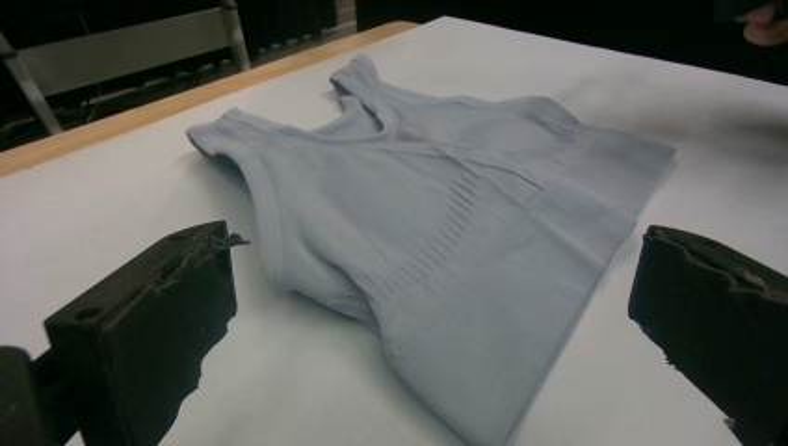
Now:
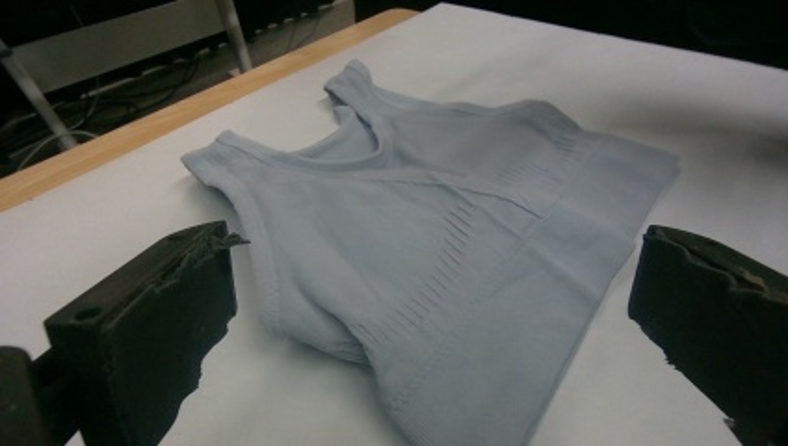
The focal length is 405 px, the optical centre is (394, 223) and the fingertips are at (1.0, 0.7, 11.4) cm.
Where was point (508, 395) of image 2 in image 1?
[513, 352]
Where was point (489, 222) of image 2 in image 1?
[494, 191]
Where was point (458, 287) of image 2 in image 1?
[462, 249]
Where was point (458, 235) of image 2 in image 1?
[463, 202]
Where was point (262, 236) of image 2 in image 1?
[268, 194]
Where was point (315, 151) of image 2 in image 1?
[319, 132]
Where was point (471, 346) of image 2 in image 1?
[475, 304]
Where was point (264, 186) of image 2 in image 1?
[271, 151]
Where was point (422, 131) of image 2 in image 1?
[426, 118]
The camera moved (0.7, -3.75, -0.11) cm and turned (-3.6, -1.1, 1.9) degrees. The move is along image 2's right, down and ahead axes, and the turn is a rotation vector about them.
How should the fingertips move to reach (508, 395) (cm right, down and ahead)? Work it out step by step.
Same point in image 1: (513, 352)
Lens distortion: small
With the camera's turn undone = (513, 352) rotated by (3.6, 1.1, -1.9) degrees = (523, 321)
Disparity in y = 321 - 395 = -74 px
Pixels from centre = 321 - 223 = 98 px
Depth = (focal length * move down - pixels from centre * move ahead) / disparity = (405 * (-3.75) - 98 * (-0.11)) / (-74) = (-1518.75 - (-10.78)) / (-74) = -1507.97 / (-74) = 20.4 cm
Right of the camera = (x - centre x) * depth / focal length = (508 - 394) * 20.4 / 405 = 5.7 cm
Down from the camera = (y - centre y) * depth / focal length = (395 - 223) * 20.4 / 405 = 8.7 cm
From the fingertips = (right, down, depth) - fingertips = (5.7, 8.7, 20.4) - (1.0, 0.7, 11.4) = (4.7, 8.0, 9.0) cm
Would the fingertips close on that exact spot? no
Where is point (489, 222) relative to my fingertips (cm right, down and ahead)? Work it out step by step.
Same point in image 1: (494, 191)
Lens distortion: small
With the camera's turn undone = (494, 191) rotated by (3.6, 1.1, -1.9) degrees = (501, 162)
Disparity in y = 162 - 222 = -60 px
Pixels from centre = 162 - 223 = -61 px
Depth = (focal length * move down - pixels from centre * move ahead) / disparity = (405 * (-3.75) - (-61) * (-0.11)) / (-60) = (-1518.75 - 6.71) / (-60) = -1525.46 / (-60) = 25.4 cm
Right of the camera = (x - centre x) * depth / focal length = (489 - 394) * 25.4 / 405 = 6.0 cm
Down from the camera = (y - centre y) * depth / focal length = (222 - 223) * 25.4 / 405 = -0.1 cm
From the fingertips = (right, down, depth) - fingertips = (6.0, -0.1, 25.4) - (1.0, 0.7, 11.4) = (5.0, -0.8, 14.0) cm
Would the fingertips close on that exact spot? no
